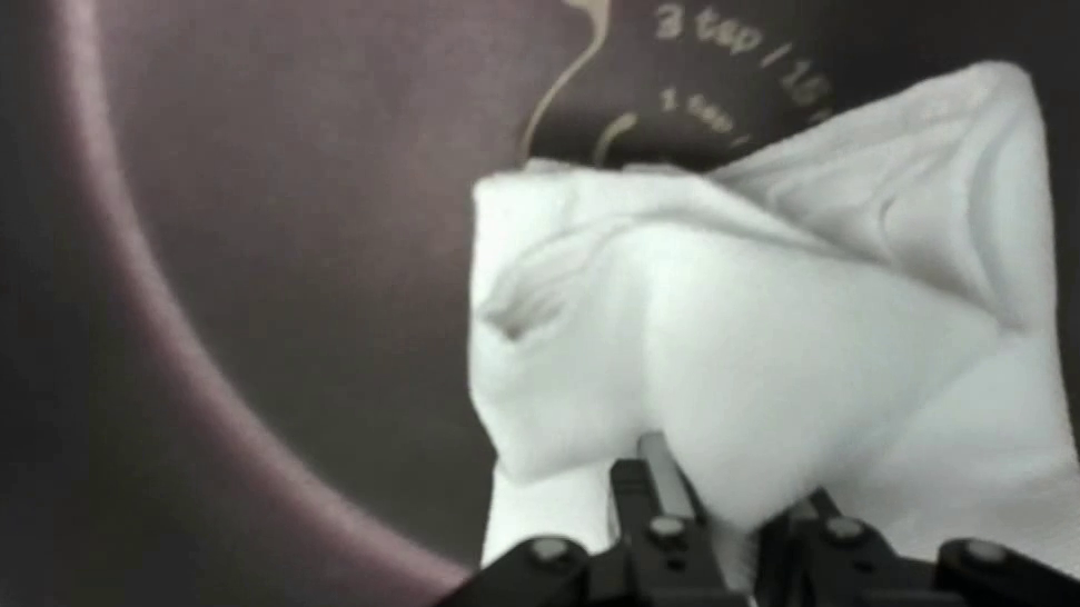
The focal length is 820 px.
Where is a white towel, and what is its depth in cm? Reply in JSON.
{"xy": [786, 307], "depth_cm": 14.8}
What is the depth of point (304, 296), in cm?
18.1
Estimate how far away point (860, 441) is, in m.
0.155
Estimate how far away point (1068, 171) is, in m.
0.154
